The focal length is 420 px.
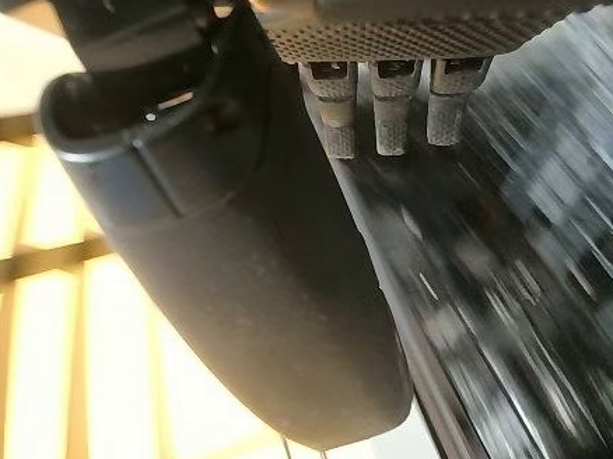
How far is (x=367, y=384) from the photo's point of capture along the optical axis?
0.270ft

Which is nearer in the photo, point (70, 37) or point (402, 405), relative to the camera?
point (70, 37)

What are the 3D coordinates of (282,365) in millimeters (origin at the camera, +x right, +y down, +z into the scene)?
(-4, 23, 73)

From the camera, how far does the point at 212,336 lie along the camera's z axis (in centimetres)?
6.8

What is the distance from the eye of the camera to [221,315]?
2.56 inches

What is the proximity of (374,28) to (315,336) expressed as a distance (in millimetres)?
54

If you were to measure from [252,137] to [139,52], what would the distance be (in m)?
0.016

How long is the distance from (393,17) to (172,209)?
0.124 feet

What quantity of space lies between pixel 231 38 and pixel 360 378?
0.062 m

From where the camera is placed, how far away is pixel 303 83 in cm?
12.5

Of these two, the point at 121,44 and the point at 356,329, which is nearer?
the point at 121,44

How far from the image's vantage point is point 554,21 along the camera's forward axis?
59 millimetres

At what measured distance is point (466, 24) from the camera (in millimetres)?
66

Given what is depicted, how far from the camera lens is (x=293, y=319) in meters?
0.067

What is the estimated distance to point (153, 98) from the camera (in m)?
0.055

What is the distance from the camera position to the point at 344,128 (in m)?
0.148

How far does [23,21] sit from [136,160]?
2.0 cm

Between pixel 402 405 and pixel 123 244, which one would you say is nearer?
pixel 123 244

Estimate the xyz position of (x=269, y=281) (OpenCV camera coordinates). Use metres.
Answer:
(-0.005, 0.008, 0.062)

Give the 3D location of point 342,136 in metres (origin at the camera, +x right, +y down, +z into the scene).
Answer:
(0.013, -0.033, 0.152)

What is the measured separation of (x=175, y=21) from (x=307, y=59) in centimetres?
4.1
